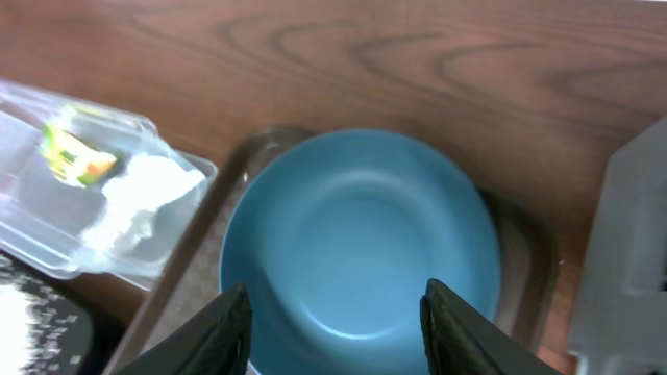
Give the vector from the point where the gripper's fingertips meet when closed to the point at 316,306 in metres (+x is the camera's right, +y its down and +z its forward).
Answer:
(-0.011, 0.065, 0.184)

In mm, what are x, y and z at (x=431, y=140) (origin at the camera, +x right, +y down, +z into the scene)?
(94, -42, 312)

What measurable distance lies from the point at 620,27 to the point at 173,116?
0.473 m

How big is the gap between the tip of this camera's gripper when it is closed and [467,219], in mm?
177

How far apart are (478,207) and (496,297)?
0.191ft

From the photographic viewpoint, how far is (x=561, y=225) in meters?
0.258

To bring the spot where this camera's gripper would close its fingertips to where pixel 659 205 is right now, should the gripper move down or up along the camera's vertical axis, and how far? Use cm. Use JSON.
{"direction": "up", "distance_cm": 2.4}

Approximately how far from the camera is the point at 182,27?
47.5cm

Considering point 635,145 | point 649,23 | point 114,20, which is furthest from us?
point 114,20

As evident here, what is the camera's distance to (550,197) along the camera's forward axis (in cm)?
26.7

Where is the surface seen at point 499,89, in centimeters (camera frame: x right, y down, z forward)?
(15.8, -9.1, 31.4)

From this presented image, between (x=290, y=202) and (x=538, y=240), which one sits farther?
(x=290, y=202)

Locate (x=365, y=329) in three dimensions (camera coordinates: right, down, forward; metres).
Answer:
(0.027, 0.112, 0.262)

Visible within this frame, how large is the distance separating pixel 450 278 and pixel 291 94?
251mm

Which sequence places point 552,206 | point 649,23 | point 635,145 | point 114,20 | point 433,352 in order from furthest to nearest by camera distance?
point 114,20 > point 649,23 > point 552,206 > point 635,145 > point 433,352

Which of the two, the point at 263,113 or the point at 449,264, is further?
the point at 263,113

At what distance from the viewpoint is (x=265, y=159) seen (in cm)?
34.9

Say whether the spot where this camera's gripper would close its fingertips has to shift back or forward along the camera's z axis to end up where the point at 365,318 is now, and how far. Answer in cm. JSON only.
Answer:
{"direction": "forward", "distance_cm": 17.1}

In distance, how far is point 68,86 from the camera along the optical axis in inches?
19.36

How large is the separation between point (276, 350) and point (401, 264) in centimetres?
11.7

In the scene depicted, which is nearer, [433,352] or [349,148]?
[433,352]

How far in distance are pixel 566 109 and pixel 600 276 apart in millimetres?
149

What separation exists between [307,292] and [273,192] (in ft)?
0.295

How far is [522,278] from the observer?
24.9cm

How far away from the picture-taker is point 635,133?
0.269 metres

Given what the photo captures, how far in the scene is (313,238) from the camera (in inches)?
11.84

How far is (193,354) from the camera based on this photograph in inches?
2.40
